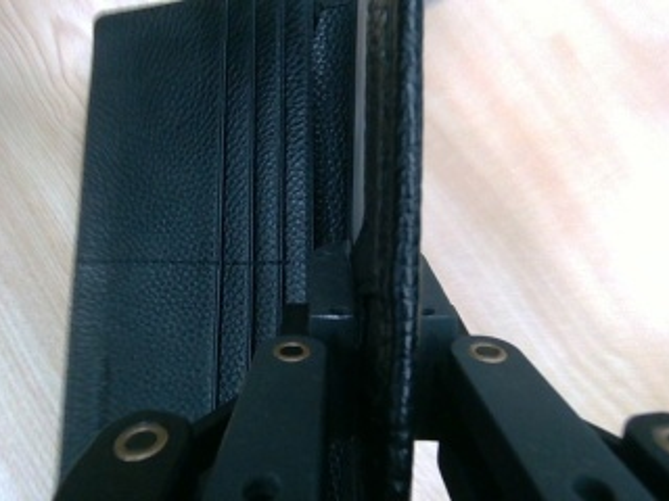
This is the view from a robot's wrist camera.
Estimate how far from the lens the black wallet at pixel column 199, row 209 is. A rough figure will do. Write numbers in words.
Thirteen centimetres
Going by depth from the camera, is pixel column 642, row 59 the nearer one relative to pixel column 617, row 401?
No
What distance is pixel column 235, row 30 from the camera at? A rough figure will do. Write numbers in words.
Fourteen centimetres
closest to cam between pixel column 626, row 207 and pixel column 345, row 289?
Pixel column 345, row 289
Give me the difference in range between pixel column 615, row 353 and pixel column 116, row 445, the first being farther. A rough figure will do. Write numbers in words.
Sixteen centimetres
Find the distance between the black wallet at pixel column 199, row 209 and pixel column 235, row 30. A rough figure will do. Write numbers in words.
Six centimetres
